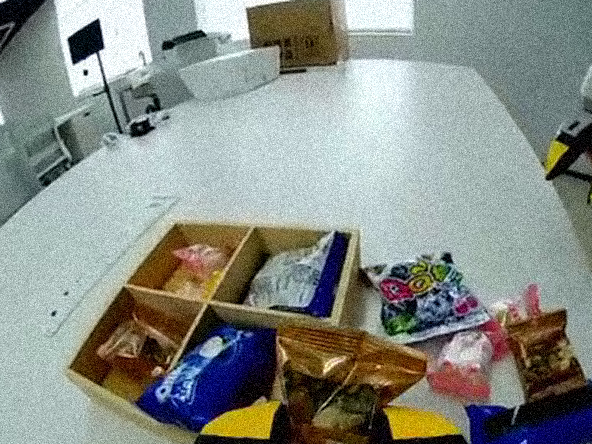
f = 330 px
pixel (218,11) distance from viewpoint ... 89.2 in
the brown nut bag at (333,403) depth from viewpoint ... 4.0 in
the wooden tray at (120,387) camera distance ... 8.5 in
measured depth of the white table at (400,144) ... 21.4 in
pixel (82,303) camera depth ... 12.5 in
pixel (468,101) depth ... 31.5 in
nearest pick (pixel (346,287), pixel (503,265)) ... pixel (346,287)
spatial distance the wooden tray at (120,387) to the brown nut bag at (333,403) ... 8.3 in
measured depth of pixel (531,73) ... 63.3 in
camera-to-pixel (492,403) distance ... 6.7 in
